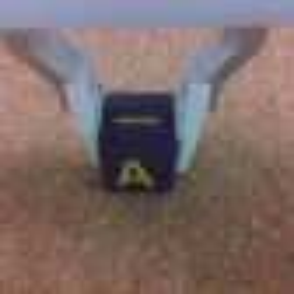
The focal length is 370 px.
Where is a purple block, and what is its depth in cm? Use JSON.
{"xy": [138, 145], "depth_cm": 16.1}
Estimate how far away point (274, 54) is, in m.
0.250
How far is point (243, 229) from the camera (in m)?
0.175
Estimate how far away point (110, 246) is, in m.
0.166
